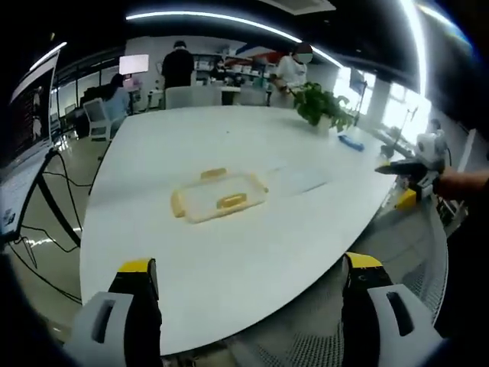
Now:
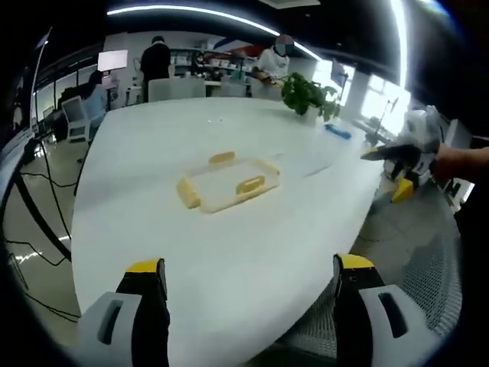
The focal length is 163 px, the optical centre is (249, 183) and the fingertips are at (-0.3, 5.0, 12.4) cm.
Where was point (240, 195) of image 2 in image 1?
[221, 209]
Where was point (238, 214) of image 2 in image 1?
[218, 226]
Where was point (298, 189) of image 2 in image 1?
[284, 206]
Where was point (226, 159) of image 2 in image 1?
[217, 174]
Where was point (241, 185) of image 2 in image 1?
[222, 201]
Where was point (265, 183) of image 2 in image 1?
[248, 200]
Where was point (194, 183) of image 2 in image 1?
[183, 196]
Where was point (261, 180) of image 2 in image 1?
[243, 197]
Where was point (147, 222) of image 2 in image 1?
[141, 226]
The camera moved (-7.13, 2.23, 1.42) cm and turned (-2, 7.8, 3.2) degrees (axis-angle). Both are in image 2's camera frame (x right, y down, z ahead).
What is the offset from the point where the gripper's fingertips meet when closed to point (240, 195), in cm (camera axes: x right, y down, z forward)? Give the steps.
Same point in image 1: (221, 209)
Lens distortion: small
Corrected for the turn = (221, 209) rotated by (2, -7.8, -3.2) degrees = (199, 206)
Parallax in x = 199 - 240 = -41 px
Pixels from centre = 199 - 249 = -50 px
Depth = (focal length * move right - pixels from centre * move ahead) / parallax = (163 * (-7.13) - (-50) * 1.42) / (-41) = (-1162.19 - (-71)) / (-41) = -1091.19 / (-41) = 26.6 cm
Right of the camera = (x - centre x) * depth / focal length = (240 - 249) * 26.6 / 163 = -1.5 cm
Down from the camera = (y - centre y) * depth / focal length = (195 - 183) * 26.6 / 163 = 2.0 cm
Offset = (right, down, depth) - fingertips = (-1.5, 2.0, 26.6) - (-0.3, 5.0, 12.4) = (-1.2, -3.0, 14.2) cm
Between the fingers? no
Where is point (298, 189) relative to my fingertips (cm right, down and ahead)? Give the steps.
Same point in image 1: (284, 206)
Lens distortion: small
Corrected for the turn = (284, 206) rotated by (2, -7.8, -3.2) degrees = (262, 198)
Parallax in x = 262 - 298 = -36 px
Pixels from centre = 262 - 249 = 13 px
Depth = (focal length * move right - pixels from centre * move ahead) / parallax = (163 * (-7.13) - 13 * 1.42) / (-36) = (-1162.19 - 18.46) / (-36) = -1180.65 / (-36) = 32.8 cm
Right of the camera: about 10.2 cm
Down from the camera: about 1.2 cm
Offset = (right, down, depth) - fingertips = (10.2, 1.2, 32.8) - (-0.3, 5.0, 12.4) = (10.5, -3.8, 20.4) cm
Between the fingers? no
